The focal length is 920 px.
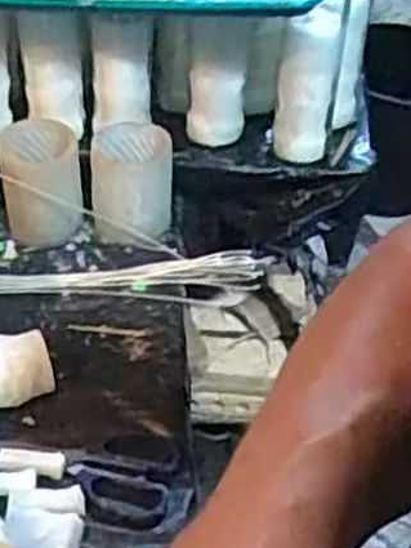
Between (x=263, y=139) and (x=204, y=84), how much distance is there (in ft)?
0.367

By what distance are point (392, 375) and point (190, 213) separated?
2.380ft

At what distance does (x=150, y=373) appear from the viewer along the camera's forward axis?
904 mm

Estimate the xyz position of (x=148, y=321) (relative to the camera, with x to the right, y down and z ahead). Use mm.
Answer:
(-59, 49, 949)

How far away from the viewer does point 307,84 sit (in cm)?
99.7

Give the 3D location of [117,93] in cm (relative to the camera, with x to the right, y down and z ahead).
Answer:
(-10.0, -20.6, 104.2)

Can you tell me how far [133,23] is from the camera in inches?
37.37

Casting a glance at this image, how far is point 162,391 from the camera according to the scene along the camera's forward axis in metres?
0.892

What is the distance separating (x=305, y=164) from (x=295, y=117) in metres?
0.066

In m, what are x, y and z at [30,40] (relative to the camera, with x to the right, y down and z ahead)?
(-0.191, -0.255, 0.990)

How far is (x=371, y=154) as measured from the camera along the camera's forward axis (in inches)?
42.84

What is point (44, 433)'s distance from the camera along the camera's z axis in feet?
2.749

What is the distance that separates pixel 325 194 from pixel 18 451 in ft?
1.536

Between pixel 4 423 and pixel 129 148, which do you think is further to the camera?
pixel 129 148

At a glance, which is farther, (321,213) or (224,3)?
(321,213)

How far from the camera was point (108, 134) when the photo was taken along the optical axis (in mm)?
993

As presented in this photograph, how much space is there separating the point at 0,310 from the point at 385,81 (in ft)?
3.688

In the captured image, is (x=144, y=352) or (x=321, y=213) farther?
(x=321, y=213)

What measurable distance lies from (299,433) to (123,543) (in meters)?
0.456

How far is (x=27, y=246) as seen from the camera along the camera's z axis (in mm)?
1025

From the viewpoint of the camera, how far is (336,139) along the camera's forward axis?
111.3cm

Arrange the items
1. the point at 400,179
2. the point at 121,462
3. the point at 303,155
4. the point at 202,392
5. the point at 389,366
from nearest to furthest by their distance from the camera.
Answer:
the point at 389,366, the point at 121,462, the point at 303,155, the point at 202,392, the point at 400,179

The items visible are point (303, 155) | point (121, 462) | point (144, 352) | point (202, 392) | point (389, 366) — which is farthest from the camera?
point (202, 392)
